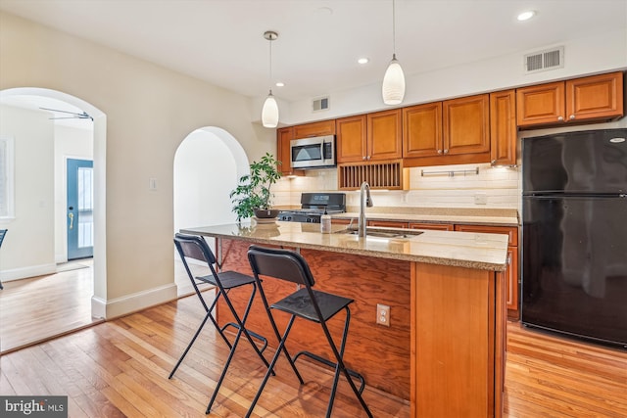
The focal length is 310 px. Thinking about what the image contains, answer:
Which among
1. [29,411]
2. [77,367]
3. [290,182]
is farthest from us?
[290,182]

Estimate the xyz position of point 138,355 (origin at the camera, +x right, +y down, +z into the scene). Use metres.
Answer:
(-1.28, 1.07, 2.26)

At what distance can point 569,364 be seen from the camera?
2.17 metres

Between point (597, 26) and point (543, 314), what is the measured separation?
243 cm

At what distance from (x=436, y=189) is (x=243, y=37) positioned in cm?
272

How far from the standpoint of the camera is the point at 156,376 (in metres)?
2.00

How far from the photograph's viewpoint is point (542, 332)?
268 centimetres

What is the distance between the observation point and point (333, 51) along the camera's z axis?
2984 millimetres

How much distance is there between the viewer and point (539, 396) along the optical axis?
5.98 feet

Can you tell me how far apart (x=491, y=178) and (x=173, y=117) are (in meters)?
3.63

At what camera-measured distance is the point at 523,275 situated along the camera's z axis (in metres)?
2.75

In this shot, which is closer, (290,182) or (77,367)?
(77,367)

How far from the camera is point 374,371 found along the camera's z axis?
1.85m

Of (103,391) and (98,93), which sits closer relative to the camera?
(103,391)

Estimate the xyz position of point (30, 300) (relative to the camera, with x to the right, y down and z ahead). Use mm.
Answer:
(-3193, 1029, 3494)

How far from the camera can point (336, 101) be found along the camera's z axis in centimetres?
415

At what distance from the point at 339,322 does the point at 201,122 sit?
2.92 m

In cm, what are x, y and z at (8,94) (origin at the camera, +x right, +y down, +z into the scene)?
(-237, -89, 240)

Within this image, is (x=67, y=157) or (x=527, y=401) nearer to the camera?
(x=527, y=401)

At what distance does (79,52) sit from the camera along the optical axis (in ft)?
8.90

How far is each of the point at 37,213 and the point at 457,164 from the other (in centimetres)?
586

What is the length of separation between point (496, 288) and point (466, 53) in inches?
104

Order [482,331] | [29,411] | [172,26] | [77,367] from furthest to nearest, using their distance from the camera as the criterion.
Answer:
[172,26] > [77,367] > [29,411] > [482,331]
